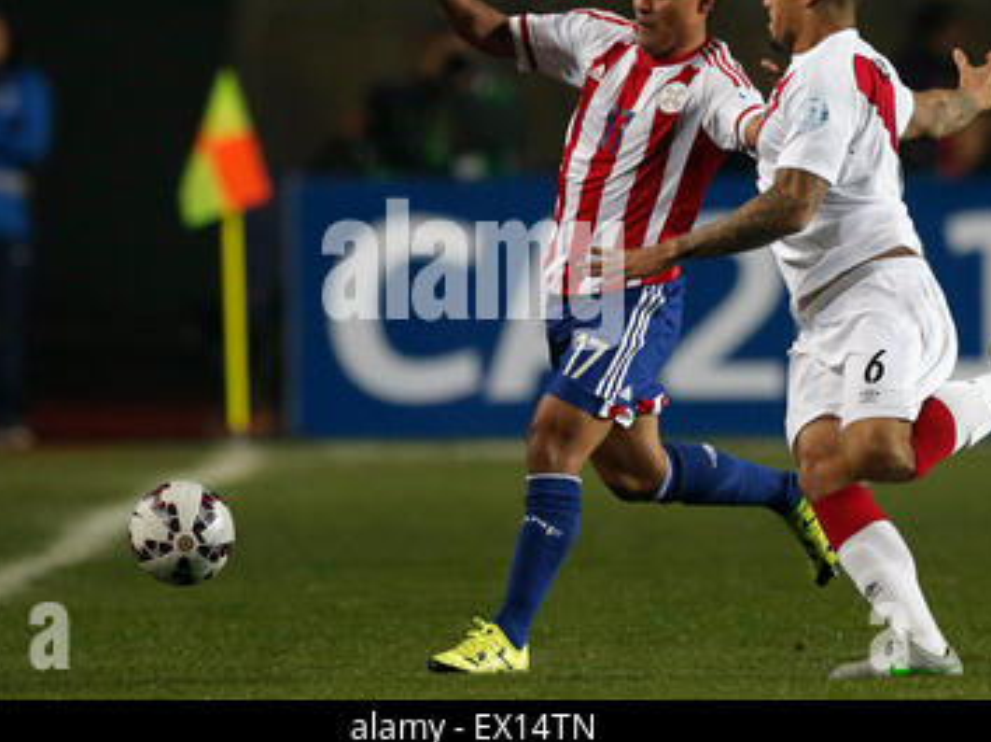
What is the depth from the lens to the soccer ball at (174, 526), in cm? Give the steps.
Edge pixels: (125, 530), (236, 530)
True size parallel to the image plane ~ 30.0 cm
Size in the image = 236 - 125 = 111 px
Focal length ~ 5300 px
Distance = focal length * true size / size in the image = 5300 * 30.0 / 111 = 1432.4 cm
